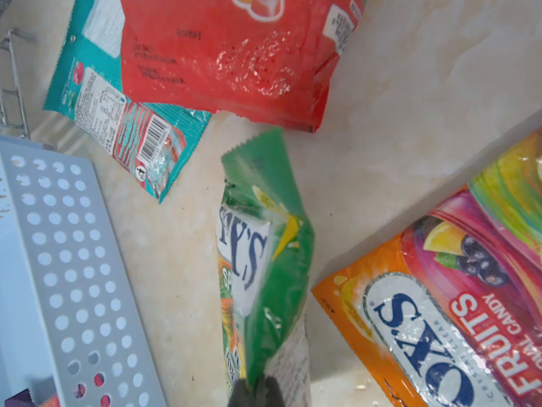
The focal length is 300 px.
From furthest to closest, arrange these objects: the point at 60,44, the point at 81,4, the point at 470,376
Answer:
the point at 60,44 > the point at 81,4 > the point at 470,376

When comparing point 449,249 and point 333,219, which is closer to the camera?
point 449,249

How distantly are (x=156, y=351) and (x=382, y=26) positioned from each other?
0.271 m

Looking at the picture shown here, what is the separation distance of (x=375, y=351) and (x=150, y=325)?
17.9 cm

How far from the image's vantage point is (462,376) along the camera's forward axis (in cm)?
14.8

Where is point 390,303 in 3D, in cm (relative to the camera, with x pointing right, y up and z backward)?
(6.2, -4.9, -16.2)

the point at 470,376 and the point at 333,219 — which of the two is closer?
the point at 470,376

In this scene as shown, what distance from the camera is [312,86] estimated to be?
150 mm

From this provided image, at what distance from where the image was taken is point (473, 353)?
147mm

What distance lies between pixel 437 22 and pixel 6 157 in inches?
10.86

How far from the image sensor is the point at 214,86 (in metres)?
0.165

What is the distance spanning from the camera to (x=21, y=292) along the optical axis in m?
0.325

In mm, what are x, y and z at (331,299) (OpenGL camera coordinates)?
(36, -55, -185)

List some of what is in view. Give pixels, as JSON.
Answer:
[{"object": "green bag", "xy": [266, 250]}]

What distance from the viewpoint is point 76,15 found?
246mm

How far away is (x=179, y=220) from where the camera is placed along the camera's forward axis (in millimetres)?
237

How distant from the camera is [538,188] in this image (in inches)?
5.62

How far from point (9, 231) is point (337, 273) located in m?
0.369
